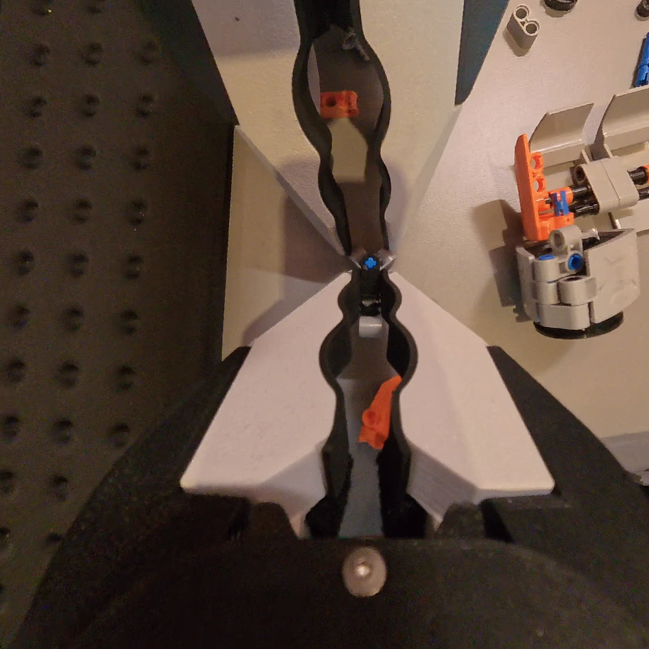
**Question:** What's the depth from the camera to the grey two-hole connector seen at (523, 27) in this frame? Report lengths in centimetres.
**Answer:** 15 centimetres

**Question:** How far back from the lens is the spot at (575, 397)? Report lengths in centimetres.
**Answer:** 15 centimetres

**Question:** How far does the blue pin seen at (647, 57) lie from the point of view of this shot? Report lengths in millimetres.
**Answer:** 143 millimetres

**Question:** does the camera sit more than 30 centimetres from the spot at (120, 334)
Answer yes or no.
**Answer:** no

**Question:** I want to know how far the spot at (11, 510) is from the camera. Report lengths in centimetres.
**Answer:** 17 centimetres

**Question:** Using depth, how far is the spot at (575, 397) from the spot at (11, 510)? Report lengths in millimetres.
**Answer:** 232 millimetres

